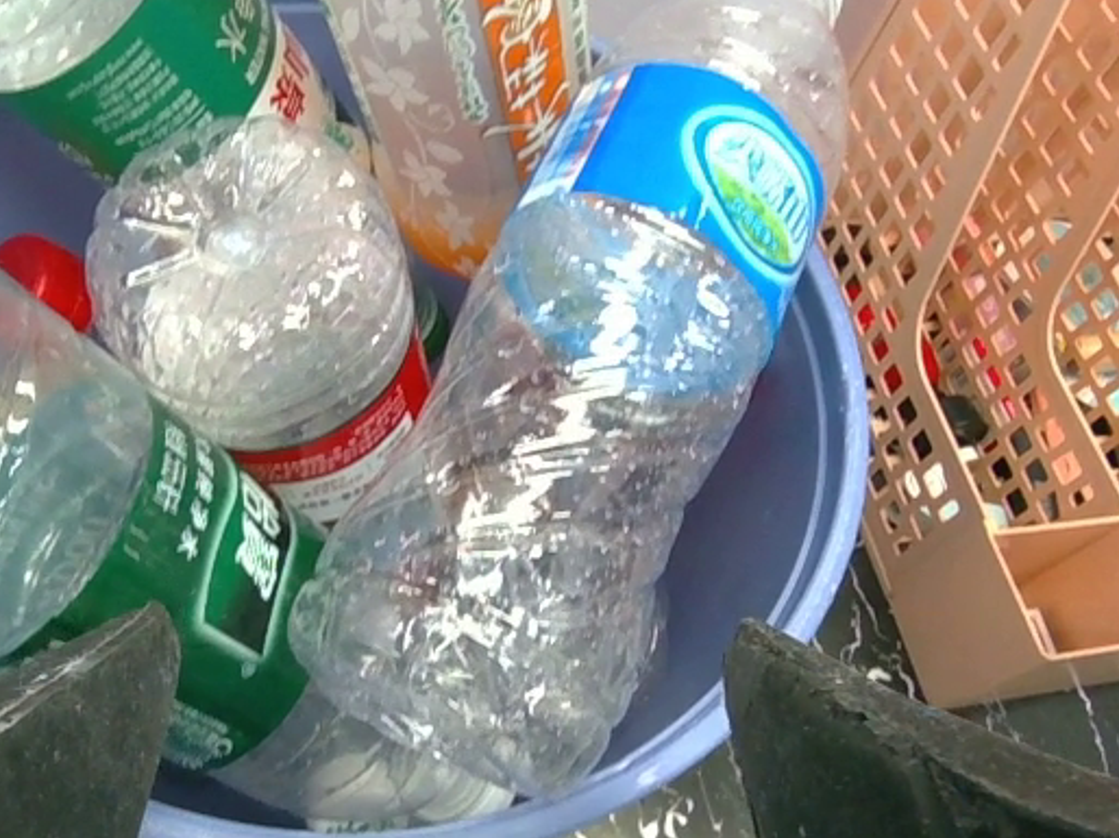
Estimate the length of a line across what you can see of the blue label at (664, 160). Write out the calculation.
Real span ≈ 5.7 cm
Edge pixels: (570, 113), (813, 235)
Apparent span = √((813 - 570)² + (235 - 113)²) = 272 px
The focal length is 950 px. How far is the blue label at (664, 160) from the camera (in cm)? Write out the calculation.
Distance from the camera = focal length · real span / apparent span = 950 · 5.7 / 272 = 19.9 cm
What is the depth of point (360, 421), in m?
0.206
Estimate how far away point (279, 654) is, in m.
0.185
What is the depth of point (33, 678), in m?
0.112
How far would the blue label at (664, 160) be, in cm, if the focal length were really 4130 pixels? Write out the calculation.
Distance from the camera = focal length · real span / apparent span = 4130 · 5.7 / 272 = 86.5 cm
